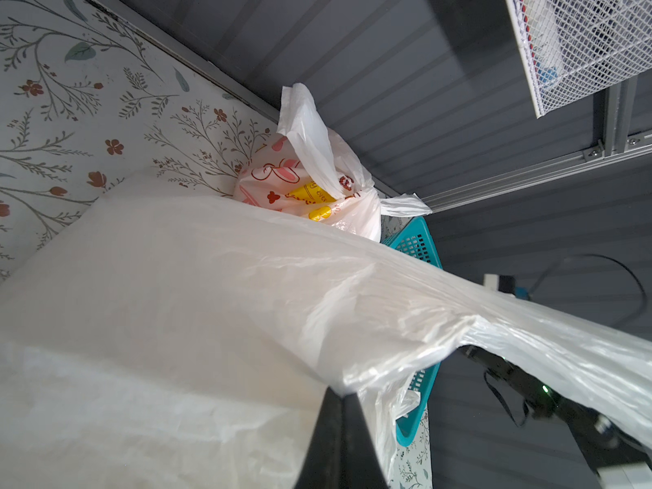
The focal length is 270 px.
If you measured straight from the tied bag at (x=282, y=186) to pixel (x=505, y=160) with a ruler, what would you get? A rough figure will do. 566 mm
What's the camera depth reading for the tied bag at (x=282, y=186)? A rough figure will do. 358 mm
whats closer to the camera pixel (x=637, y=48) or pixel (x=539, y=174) pixel (x=637, y=48)
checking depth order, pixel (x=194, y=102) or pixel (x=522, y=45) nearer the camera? pixel (x=522, y=45)
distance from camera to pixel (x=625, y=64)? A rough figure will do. 254 mm
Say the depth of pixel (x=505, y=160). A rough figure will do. 629 mm
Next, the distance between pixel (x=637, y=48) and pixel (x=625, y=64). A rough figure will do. 17 mm
